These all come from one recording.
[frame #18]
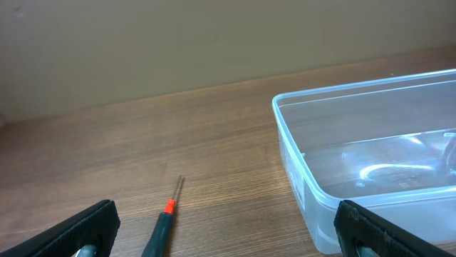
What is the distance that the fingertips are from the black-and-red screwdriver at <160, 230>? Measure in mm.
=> About 205 mm.
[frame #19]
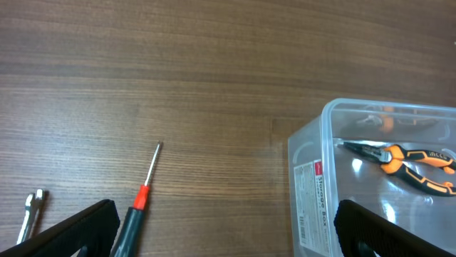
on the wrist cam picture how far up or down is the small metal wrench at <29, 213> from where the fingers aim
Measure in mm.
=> Down by 95 mm.
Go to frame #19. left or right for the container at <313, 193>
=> Right.
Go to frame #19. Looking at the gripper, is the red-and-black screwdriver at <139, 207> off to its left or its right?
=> Left.
